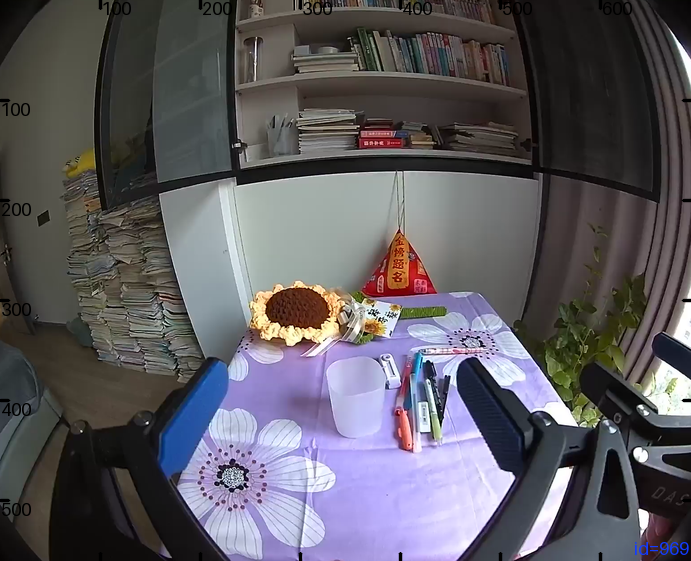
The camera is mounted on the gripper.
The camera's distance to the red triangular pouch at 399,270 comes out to 747 mm.
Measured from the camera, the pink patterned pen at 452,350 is 481 mm away.
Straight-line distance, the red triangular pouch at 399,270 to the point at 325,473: 566 mm.
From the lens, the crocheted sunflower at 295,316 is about 527 mm away.
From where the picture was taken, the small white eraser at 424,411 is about 356 mm away.
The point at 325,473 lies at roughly 282 mm from the camera.
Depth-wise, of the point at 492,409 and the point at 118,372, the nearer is the point at 492,409.
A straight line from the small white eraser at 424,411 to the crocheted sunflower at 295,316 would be 297 mm long.
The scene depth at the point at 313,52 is 748 mm.
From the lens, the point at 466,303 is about 642 mm away.
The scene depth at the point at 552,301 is 831 mm.
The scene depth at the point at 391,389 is 415 mm.
